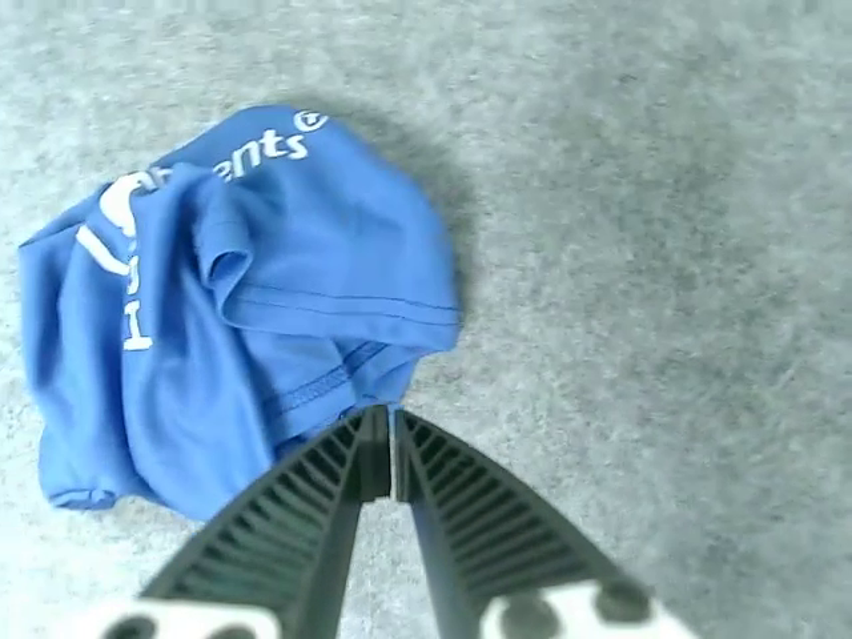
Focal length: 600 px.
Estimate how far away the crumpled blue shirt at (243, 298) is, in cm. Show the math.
Real span ≈ 17.8 cm
Edge pixels: (44, 420), (420, 190)
Span in pixels = √((420 - 44)² + (420 - 190)²) = 441 px
Depth = focal length × real span / span in pixels = 600 × 17.8 / 441 = 24.2 cm
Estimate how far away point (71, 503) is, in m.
0.258
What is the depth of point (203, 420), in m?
0.235
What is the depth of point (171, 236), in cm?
20.6
